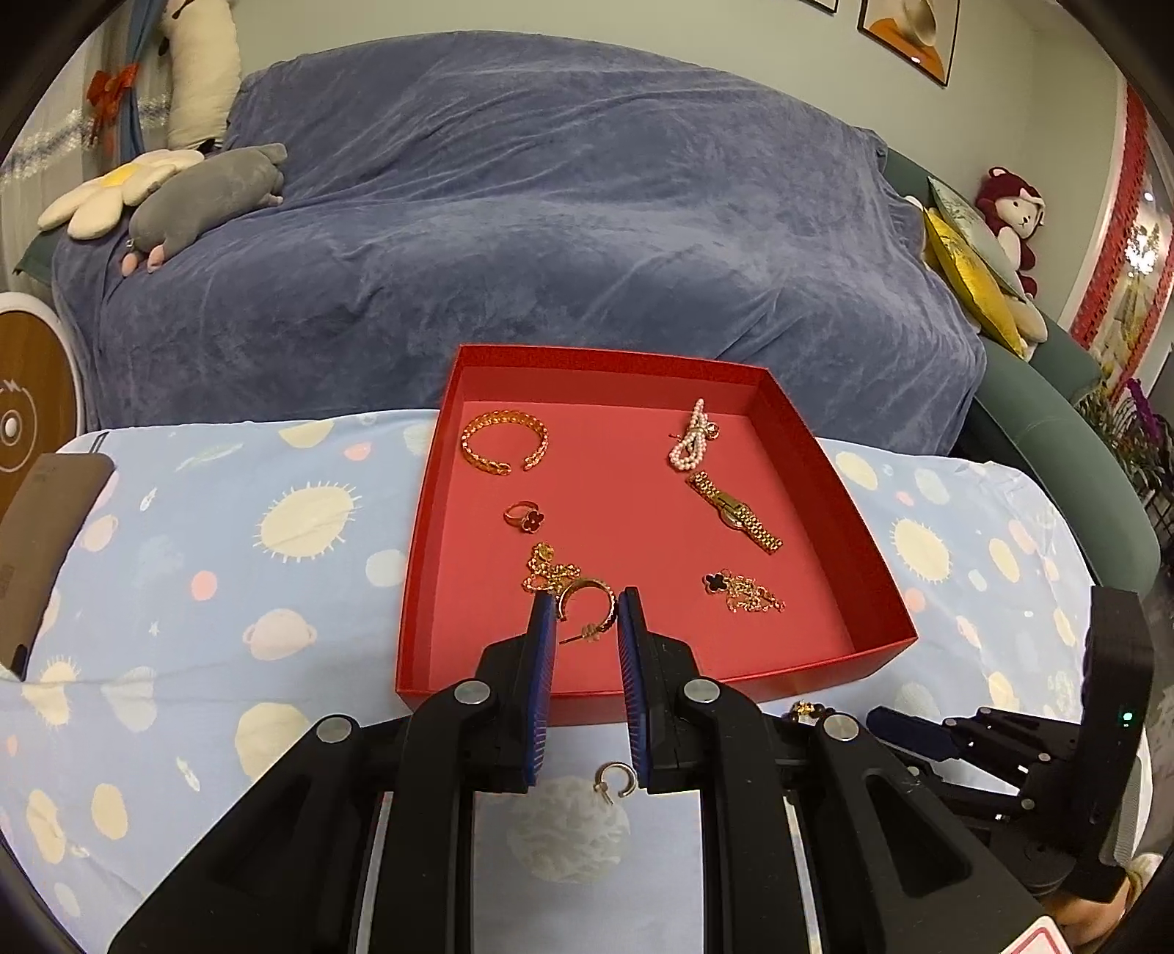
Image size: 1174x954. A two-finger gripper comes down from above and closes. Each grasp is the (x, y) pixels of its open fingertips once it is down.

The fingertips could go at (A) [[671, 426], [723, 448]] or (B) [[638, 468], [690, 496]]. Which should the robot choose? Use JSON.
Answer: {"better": "A", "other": "misses"}

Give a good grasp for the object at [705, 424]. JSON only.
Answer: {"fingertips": [[670, 429], [717, 453]]}

